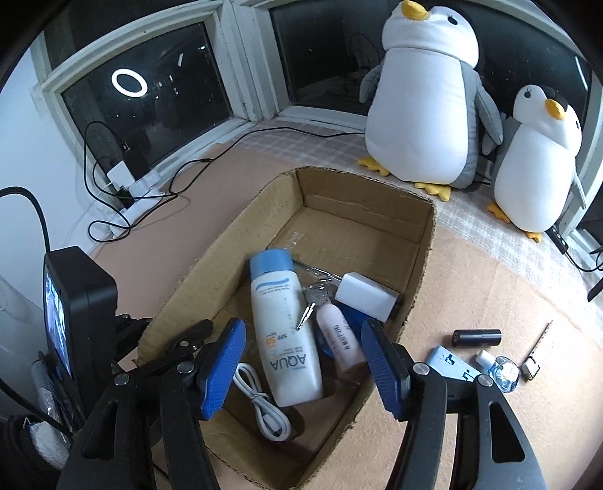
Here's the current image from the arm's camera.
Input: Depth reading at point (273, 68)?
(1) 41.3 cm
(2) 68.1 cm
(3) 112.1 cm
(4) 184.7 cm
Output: (1) 41.3 cm
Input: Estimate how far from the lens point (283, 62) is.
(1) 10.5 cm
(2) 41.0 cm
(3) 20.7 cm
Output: (2) 41.0 cm
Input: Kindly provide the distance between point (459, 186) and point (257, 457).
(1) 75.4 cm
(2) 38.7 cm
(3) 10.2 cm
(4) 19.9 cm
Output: (2) 38.7 cm
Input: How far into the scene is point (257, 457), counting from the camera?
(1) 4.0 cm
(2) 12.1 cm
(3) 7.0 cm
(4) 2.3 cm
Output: (2) 12.1 cm
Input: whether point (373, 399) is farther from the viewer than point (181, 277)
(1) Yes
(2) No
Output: (2) No
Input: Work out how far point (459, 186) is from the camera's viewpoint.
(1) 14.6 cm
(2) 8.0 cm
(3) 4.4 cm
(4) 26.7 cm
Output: (4) 26.7 cm
